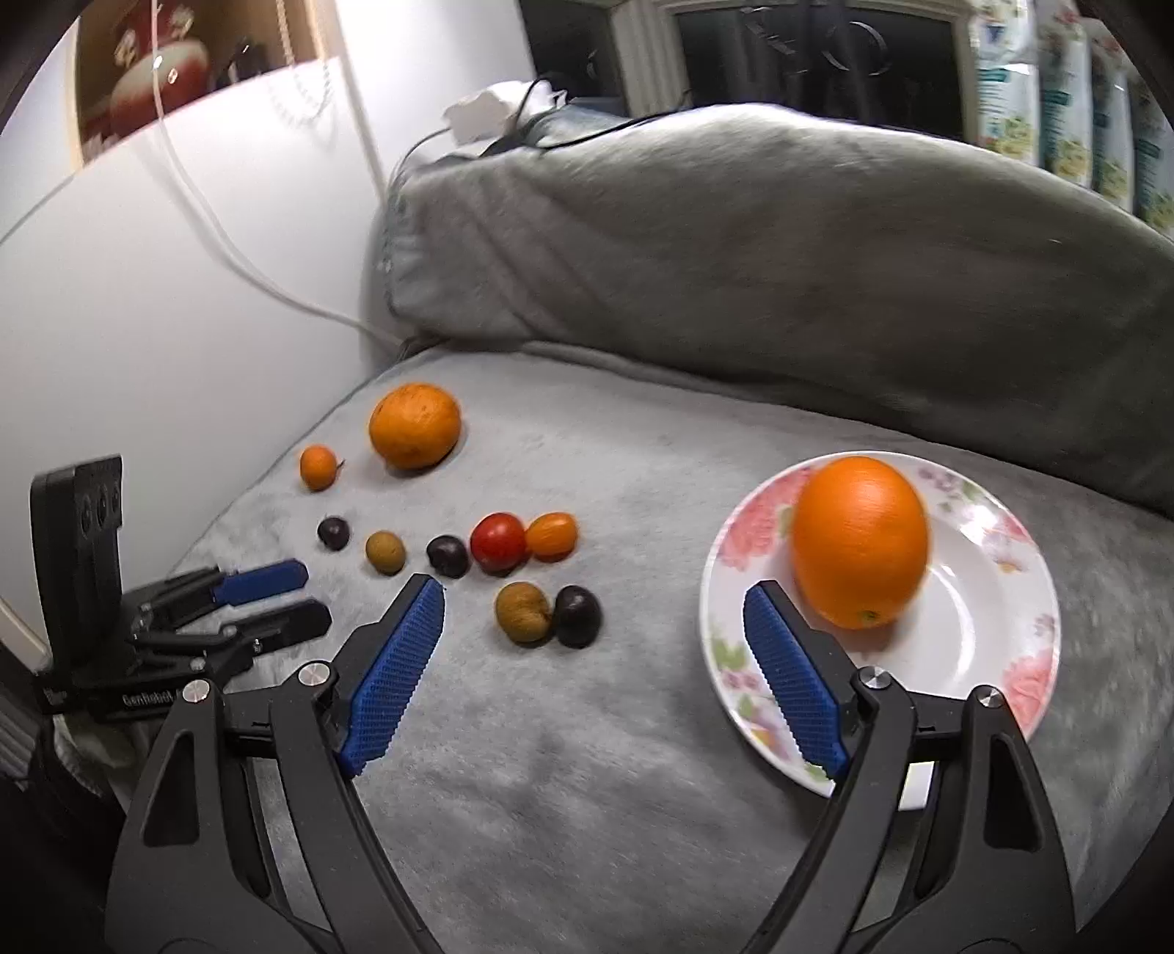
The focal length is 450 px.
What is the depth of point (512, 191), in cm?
31.4
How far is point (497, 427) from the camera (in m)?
0.35
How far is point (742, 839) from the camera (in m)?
0.12
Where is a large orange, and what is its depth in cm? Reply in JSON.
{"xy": [858, 521], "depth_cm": 14.8}
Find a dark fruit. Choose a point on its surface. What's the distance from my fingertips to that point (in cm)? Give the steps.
Where the fingertips would meet: pixel (593, 587), depth ~ 12.9 cm
Dark fruit: pixel (446, 551), depth ~ 24.1 cm
Ahead = object depth - fingertip depth = 24.1 - 12.9 = 11.2 cm
Right of the fingertips ~ -8.1 cm
Down from the fingertips ~ 1.3 cm
Total distance = sqrt(ahead**2 + right**2 + down**2) = sqrt(11.2**2 + (-8.1)**2 + 1.3**2) = 13.9 cm
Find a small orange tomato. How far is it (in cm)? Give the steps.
Position in the image: (552, 534)
Edges: (525, 536), (577, 536)
Span in the image = 577 - 525 = 52 px
Real span ~ 2.8 cm
Distance = focal length * real span / span in the image = 450 * 2.8 / 52 = 24.2 cm
